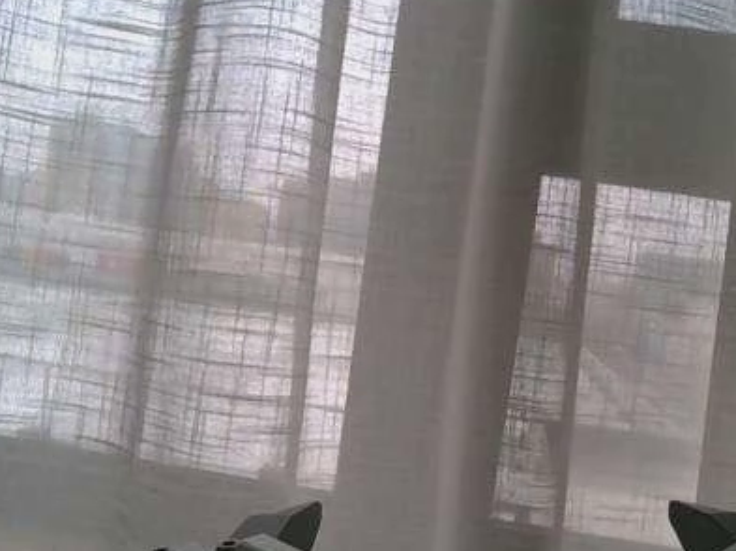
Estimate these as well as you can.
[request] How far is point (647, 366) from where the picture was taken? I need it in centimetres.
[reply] 45.6
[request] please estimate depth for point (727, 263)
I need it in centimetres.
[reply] 44.4
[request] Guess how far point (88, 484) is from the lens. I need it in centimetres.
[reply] 47.9
